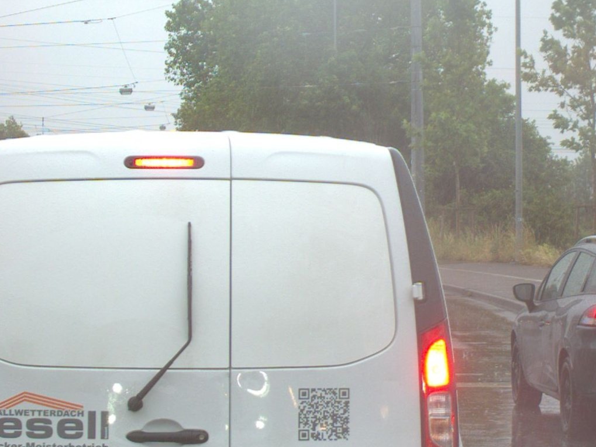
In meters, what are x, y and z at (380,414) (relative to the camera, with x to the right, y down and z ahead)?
(0.24, 0.55, 5.82)

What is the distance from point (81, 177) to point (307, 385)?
2.93 ft

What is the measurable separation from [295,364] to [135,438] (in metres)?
0.51

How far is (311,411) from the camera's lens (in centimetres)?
577

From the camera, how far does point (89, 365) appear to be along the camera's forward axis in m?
5.77

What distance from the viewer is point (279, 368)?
5.77m

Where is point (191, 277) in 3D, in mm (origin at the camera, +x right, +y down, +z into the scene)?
(-308, 155, 5793)

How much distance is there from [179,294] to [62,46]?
0.78 metres

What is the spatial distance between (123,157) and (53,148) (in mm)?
203

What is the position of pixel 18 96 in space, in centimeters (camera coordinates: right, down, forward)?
(-80, -36, 578)

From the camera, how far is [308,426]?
5.77 metres

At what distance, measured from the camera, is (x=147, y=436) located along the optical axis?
5.77 metres

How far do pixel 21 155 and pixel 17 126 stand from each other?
0.14 m

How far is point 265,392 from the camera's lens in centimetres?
578

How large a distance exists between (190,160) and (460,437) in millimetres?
1134

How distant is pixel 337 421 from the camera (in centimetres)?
577

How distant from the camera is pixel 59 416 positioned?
19.0ft

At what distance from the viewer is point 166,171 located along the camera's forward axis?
230 inches
